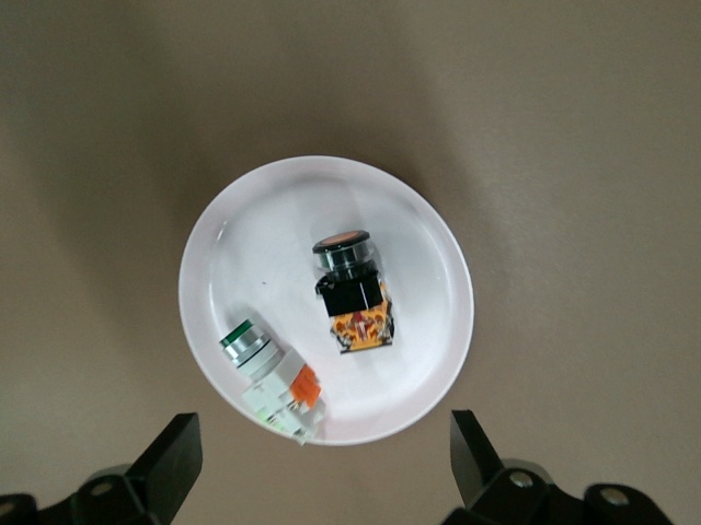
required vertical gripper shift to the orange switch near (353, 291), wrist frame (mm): up 35
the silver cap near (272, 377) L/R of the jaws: left
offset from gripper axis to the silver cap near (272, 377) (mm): left 38 and down 21
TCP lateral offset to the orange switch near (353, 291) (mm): right 12
